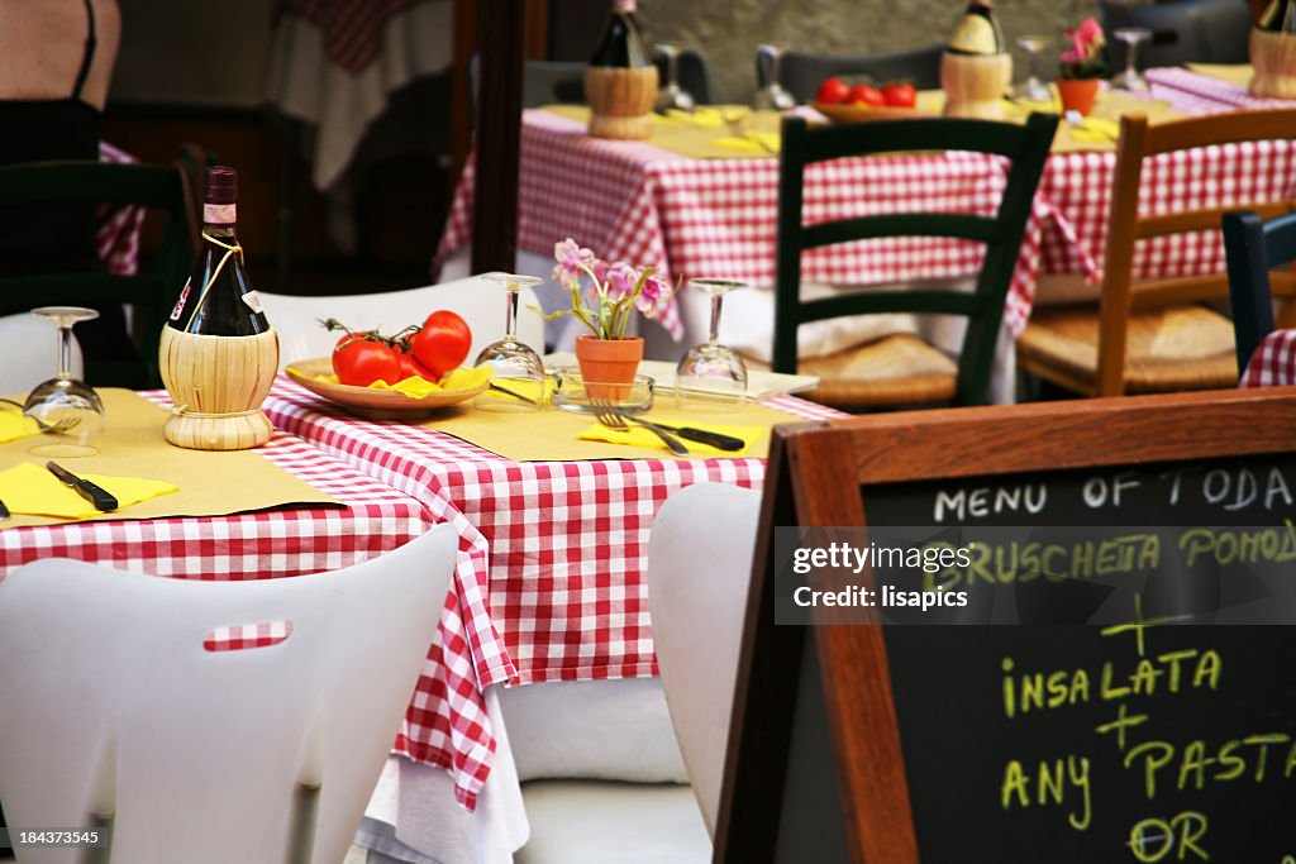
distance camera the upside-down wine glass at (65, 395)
282 centimeters.

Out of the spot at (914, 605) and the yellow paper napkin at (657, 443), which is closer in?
The spot at (914, 605).

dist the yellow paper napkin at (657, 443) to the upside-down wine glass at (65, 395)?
63 centimeters.

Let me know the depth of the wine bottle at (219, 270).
284 centimeters.

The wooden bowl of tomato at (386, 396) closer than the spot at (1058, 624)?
No.

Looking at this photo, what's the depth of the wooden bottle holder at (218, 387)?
285 centimeters.

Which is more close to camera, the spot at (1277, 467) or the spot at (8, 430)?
The spot at (1277, 467).

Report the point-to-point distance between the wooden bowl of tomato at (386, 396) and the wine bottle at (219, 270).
25 centimeters.

